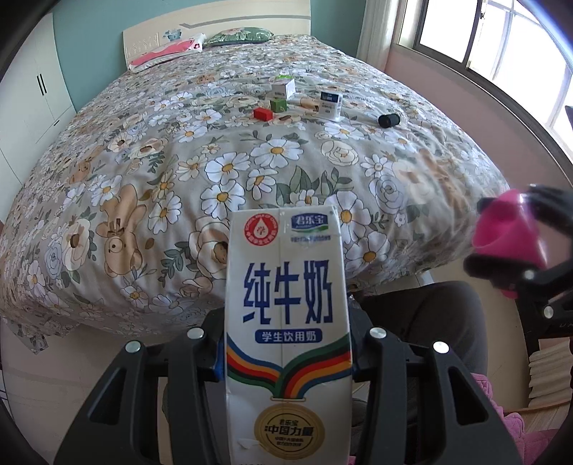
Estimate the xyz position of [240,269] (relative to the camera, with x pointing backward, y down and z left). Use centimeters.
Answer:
(-8.5, 1.2, 1.9)

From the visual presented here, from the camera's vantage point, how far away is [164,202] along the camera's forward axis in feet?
0.935

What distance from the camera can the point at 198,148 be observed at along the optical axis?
35.3 cm

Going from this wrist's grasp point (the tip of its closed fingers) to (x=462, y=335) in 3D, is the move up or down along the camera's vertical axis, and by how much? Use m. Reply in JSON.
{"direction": "down", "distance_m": 0.142}

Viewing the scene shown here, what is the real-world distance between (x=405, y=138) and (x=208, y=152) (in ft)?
1.361

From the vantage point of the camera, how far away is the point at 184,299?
0.989 feet

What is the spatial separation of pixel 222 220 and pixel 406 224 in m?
0.279

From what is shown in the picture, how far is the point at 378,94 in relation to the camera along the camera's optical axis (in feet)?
1.856

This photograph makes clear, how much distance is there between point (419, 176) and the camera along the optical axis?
1.104 ft

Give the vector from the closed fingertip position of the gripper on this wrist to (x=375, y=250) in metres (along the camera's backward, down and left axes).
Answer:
(-0.191, -0.015, -0.133)

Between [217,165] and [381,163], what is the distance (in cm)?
27.1

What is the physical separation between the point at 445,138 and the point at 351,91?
0.316m

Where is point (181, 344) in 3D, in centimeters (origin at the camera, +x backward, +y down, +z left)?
(-6.8, 4.0, 4.0)

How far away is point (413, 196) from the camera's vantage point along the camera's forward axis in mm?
316

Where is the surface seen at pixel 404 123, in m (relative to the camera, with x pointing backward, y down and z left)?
(-0.477, -0.310, -0.313)

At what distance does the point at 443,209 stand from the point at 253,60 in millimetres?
1071

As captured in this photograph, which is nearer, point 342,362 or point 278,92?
point 342,362

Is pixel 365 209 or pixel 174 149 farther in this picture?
pixel 174 149

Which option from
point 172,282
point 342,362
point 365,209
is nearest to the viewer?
point 342,362

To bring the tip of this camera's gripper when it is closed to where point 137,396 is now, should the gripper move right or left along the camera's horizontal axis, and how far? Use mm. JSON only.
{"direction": "left", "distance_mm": 45}

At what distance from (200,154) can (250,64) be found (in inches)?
29.25

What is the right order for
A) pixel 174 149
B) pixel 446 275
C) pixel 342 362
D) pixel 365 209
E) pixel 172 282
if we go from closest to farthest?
pixel 342 362, pixel 172 282, pixel 365 209, pixel 174 149, pixel 446 275

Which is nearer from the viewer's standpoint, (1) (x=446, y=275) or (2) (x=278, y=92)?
(2) (x=278, y=92)

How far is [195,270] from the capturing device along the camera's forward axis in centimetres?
28.2

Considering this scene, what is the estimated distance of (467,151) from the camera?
17.07 inches

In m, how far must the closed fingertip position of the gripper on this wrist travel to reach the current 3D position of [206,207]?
0.204

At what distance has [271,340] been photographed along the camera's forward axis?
7.4 cm
